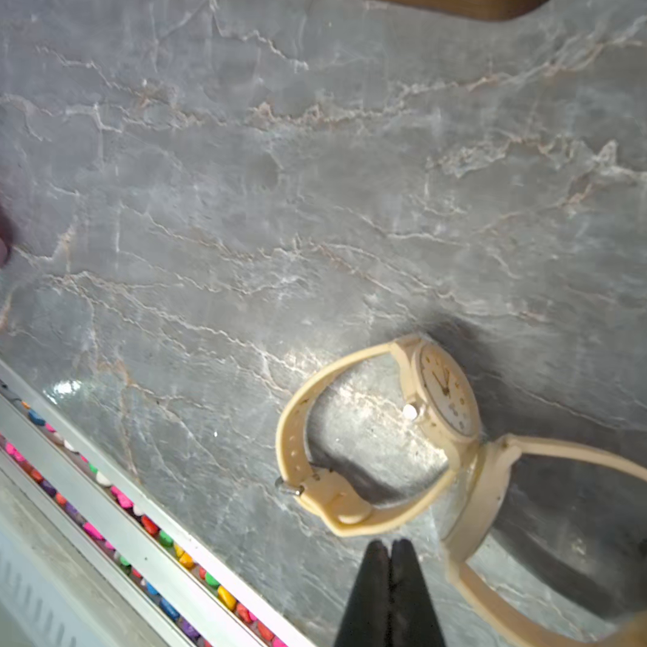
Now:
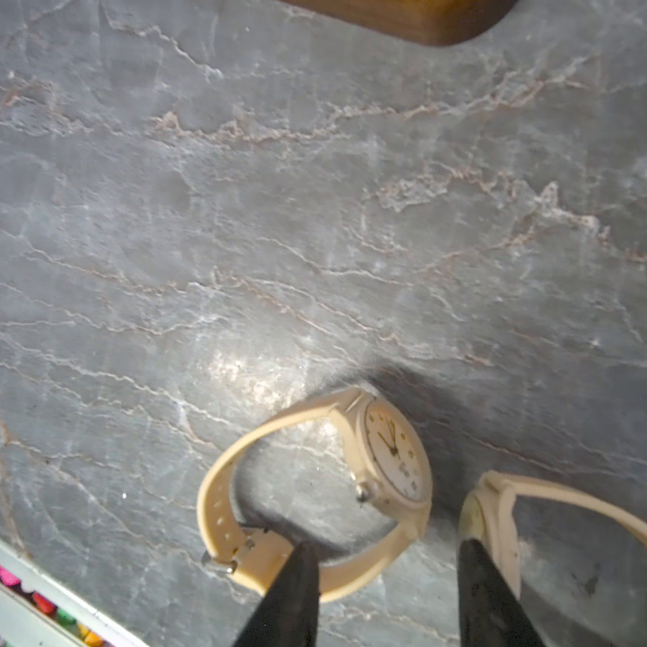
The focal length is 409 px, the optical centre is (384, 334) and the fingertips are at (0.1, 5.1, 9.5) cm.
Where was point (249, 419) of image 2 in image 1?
[320, 367]
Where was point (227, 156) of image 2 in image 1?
[310, 137]
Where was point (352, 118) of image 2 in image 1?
[418, 95]
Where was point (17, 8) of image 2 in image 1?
[151, 28]
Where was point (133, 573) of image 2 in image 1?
[219, 502]
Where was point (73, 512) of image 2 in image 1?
[175, 446]
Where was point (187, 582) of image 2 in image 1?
[263, 513]
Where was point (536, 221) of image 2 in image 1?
[594, 179]
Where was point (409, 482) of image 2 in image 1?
[458, 420]
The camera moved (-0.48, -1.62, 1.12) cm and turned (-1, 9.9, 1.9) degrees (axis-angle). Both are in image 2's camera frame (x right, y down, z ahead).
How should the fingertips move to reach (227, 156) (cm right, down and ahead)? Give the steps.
In image 1: (310, 137)
Lens distortion: small, but non-square pixels can throw off triangulation
Depth by eye ≈ 13.6 cm
Right of the camera ≈ -5.2 cm
Down from the camera ≈ -5.5 cm
Offset = (right, down, depth) − fingertips = (-5.2, -5.5, 13.6) − (0.1, 5.1, 9.5) = (-5.3, -10.6, 4.1) cm
Would the fingertips close on that exact spot? no
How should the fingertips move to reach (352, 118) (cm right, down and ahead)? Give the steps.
In image 1: (418, 95)
Lens distortion: small, but non-square pixels can throw off triangulation
Depth by eye ≈ 12.7 cm
Right of the camera ≈ -1.0 cm
Down from the camera ≈ -6.3 cm
Offset = (right, down, depth) − fingertips = (-1.0, -6.3, 12.7) − (0.1, 5.1, 9.5) = (-1.1, -11.4, 3.2) cm
Would the fingertips close on that exact spot? no
